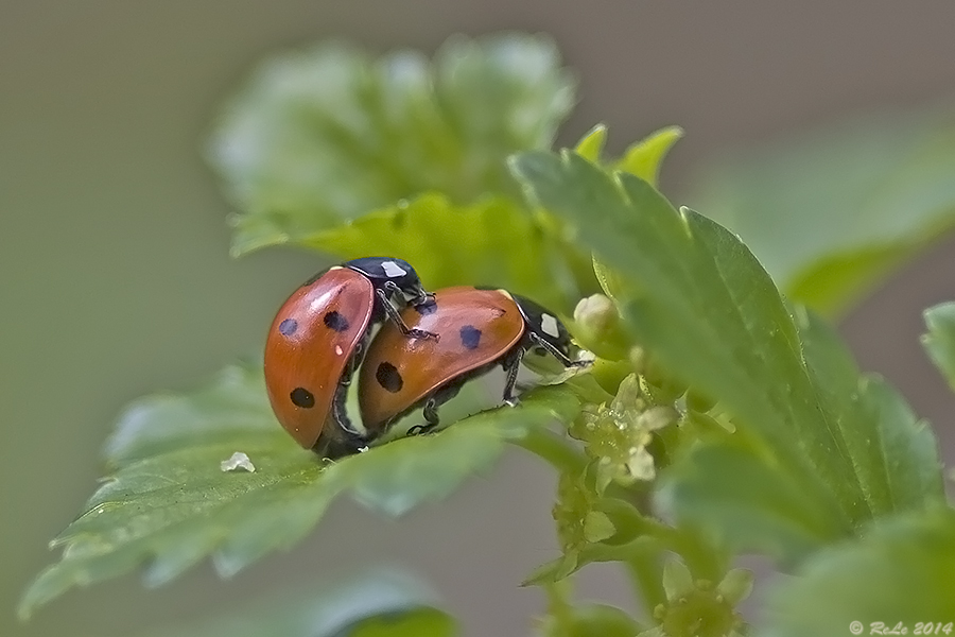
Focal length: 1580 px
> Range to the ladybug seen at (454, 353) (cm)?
5.5 centimeters
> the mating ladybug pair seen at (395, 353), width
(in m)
0.006 meters
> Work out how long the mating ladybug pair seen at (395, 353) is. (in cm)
1.0 centimeters
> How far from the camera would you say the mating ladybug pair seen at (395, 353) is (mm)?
55 millimeters
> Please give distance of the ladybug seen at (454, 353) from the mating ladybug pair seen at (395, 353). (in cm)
0.2 centimeters
